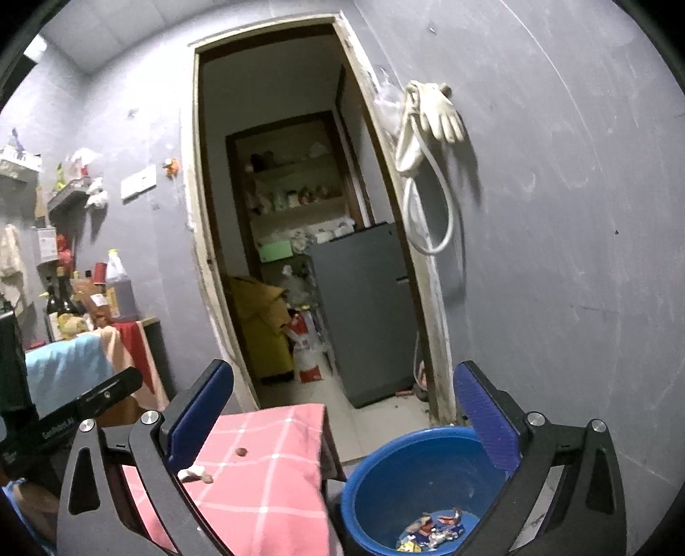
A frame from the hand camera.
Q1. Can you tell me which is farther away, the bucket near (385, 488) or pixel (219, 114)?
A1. Pixel (219, 114).

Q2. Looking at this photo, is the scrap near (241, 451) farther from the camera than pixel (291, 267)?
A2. No.

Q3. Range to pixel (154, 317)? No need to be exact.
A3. 74 cm.

